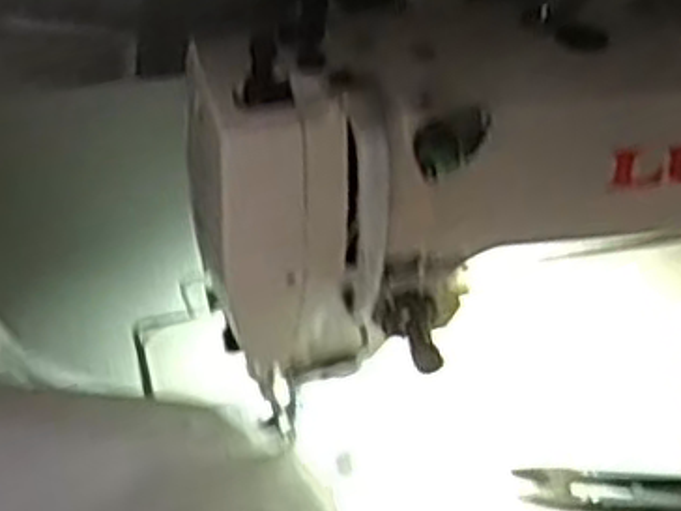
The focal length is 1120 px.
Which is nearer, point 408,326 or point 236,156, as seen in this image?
point 236,156

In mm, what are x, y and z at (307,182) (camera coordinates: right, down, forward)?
(-12, -26, 403)

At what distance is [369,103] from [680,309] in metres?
0.38

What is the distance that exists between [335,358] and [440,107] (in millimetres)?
136

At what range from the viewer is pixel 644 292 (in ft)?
2.38

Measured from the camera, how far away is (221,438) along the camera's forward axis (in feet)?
1.50

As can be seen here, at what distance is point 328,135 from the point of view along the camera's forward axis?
0.39m

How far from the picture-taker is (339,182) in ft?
1.33

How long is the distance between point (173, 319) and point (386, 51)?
0.26 m

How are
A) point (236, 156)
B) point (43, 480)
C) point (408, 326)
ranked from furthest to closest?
point (408, 326)
point (236, 156)
point (43, 480)

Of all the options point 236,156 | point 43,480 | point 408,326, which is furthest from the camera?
point 408,326

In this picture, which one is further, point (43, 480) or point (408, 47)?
point (408, 47)

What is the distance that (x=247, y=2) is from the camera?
76.93 inches

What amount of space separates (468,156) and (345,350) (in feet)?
0.39

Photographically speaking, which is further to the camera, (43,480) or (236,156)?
(236,156)

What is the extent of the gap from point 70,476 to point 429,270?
0.16 meters

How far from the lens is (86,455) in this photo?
1.239 feet

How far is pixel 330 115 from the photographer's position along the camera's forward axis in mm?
393

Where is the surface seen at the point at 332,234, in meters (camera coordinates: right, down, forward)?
(-0.003, -0.008, 0.418)

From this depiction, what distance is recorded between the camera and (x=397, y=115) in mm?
396

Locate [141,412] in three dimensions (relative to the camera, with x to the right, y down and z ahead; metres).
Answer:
(-0.077, 0.061, 0.439)

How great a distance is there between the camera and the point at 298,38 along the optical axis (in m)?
0.41

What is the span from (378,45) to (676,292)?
1.173 ft
